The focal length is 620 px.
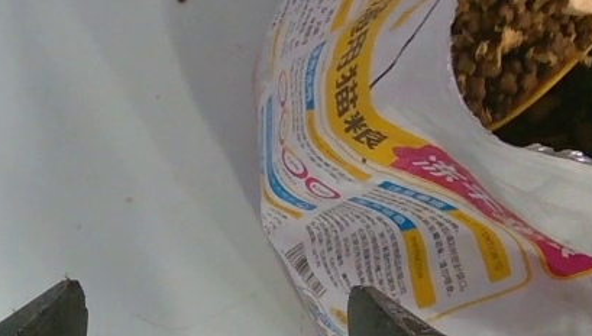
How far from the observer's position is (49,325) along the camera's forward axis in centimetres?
11.2

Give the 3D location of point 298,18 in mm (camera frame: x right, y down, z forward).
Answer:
(0, -72, 310)

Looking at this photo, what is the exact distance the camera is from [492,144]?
18.1 cm

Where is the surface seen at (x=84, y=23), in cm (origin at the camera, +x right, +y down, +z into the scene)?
(-17.4, -11.8, 50.2)

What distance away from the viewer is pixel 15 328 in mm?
105

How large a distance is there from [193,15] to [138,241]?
0.616ft

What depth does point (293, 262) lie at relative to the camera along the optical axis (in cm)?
35.5

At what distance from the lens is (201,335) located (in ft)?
1.482

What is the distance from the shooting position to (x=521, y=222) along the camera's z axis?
227 mm

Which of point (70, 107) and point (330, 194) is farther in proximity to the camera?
point (70, 107)

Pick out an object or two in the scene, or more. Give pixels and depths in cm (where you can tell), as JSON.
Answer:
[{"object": "bag", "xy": [413, 191], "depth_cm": 26.4}, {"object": "brown pet food", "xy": [516, 18]}]

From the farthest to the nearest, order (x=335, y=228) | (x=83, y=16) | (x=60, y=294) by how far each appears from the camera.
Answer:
1. (x=83, y=16)
2. (x=335, y=228)
3. (x=60, y=294)

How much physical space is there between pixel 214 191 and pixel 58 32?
0.186 metres

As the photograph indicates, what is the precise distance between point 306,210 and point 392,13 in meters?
0.139

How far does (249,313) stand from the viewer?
45.7 centimetres

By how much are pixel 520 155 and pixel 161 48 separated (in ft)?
1.219

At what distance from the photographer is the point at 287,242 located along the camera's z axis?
0.355 metres

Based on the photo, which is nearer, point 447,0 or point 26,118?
point 447,0
